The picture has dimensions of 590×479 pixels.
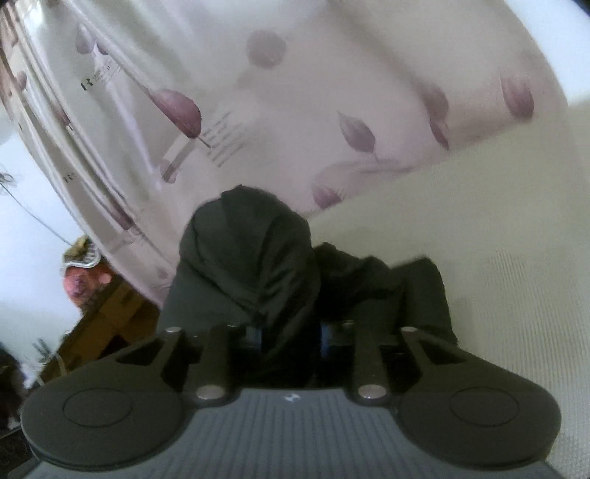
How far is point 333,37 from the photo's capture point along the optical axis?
348mm

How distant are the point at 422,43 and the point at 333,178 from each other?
31.1 cm

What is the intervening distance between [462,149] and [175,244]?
0.82 m

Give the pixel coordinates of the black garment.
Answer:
[247,258]

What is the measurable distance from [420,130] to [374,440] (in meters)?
0.46

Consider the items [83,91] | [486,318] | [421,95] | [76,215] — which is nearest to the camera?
[486,318]

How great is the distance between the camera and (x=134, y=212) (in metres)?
0.81

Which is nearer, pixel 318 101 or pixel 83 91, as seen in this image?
pixel 318 101

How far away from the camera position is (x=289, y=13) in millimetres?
342

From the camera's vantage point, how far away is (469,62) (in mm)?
267

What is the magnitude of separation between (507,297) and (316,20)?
1.496ft

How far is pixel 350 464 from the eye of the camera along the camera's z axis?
3.6 cm

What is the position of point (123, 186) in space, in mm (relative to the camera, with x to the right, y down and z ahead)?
(-516, -182, 729)

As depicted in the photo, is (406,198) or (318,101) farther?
(318,101)

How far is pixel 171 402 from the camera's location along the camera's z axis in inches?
1.96

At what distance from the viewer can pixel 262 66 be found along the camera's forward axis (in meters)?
0.42

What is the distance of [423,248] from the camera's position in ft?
0.88

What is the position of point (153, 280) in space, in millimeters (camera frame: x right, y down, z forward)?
(-636, 159, 1163)
